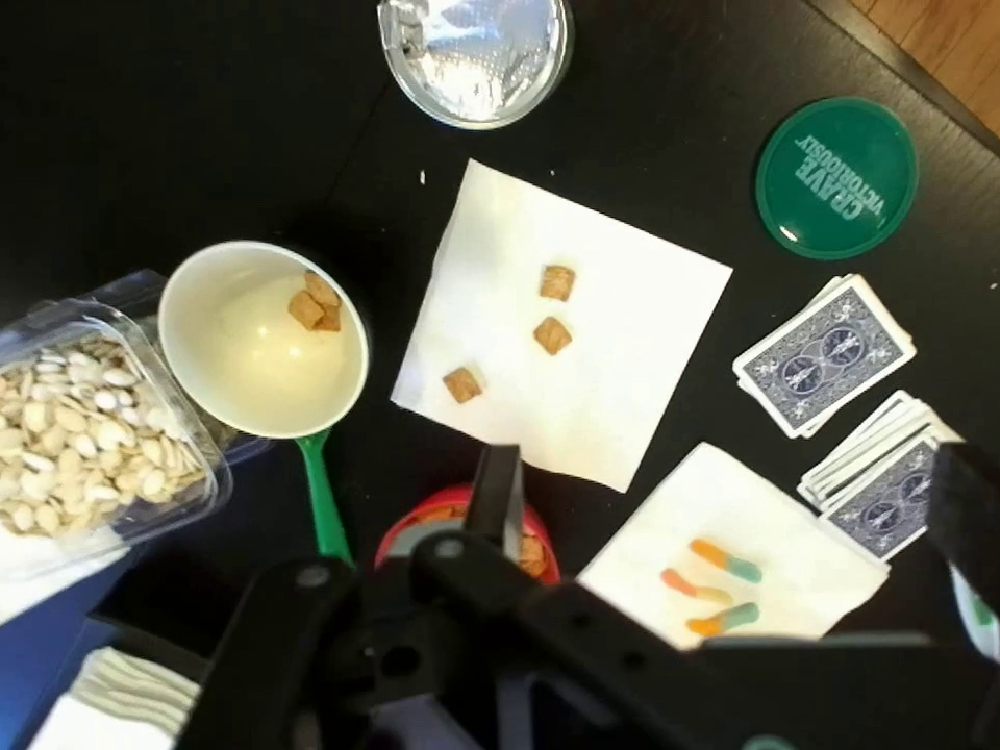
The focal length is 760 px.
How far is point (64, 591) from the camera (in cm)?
59.0
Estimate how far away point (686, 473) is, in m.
0.51
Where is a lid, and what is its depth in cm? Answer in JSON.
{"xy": [836, 179], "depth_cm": 42.9}
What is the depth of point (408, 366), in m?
0.49
